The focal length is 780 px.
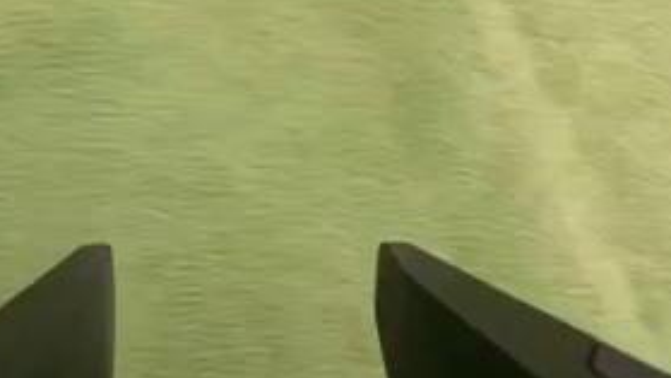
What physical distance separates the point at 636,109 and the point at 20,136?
0.15 m

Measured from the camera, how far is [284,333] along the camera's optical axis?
0.452 feet

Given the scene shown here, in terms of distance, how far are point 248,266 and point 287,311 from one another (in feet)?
0.03

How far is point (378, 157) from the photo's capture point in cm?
16.0

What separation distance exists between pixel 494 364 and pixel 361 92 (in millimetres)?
90

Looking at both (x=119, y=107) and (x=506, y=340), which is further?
(x=119, y=107)

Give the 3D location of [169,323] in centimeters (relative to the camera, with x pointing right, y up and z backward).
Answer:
(-2.8, -2.2, -12.8)

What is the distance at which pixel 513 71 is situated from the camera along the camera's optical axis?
0.19 m

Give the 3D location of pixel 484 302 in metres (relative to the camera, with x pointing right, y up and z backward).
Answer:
(0.016, -0.013, -0.094)

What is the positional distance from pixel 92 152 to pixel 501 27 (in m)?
0.10

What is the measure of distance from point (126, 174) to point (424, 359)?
0.06 metres

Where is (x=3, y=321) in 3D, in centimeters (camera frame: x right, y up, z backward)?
(-3.3, -1.4, -7.4)

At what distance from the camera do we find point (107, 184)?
0.13m

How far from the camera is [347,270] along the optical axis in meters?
0.15

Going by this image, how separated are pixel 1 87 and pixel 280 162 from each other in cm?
5.2

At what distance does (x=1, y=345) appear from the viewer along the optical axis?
0.228 feet

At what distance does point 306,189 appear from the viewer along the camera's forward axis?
14.7 cm

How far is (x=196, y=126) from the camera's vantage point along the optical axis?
14.0 centimetres

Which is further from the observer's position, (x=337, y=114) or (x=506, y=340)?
(x=337, y=114)

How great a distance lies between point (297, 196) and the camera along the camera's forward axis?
14.6 centimetres
